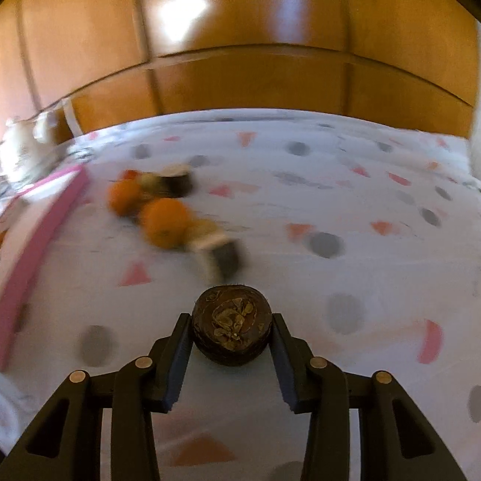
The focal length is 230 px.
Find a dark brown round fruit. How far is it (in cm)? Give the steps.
Location: (231, 318)
Edge pixels: (192, 325), (271, 325)
Span in the image = 271 − 192 = 79 px
Real span ≈ 3.8 cm
Distance = focal length × real span ÷ span in the image = 230 × 3.8 ÷ 79 = 11.1 cm
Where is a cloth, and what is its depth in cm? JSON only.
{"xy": [367, 229], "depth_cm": 17.9}
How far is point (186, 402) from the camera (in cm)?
10.4
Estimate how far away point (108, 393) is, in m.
0.062
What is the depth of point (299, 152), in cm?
27.3
